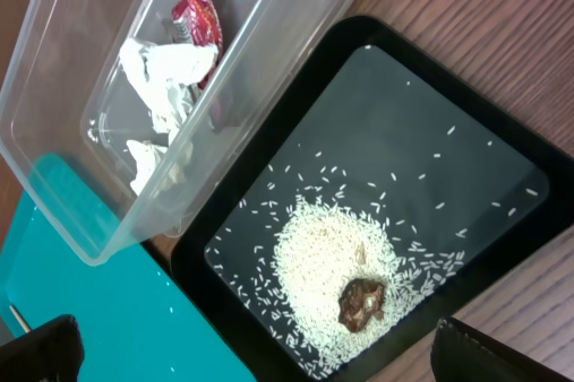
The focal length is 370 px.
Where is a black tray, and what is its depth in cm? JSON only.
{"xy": [556, 176], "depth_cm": 23.0}
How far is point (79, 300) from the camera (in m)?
0.484
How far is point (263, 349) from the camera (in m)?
0.347
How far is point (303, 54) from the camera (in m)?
0.287
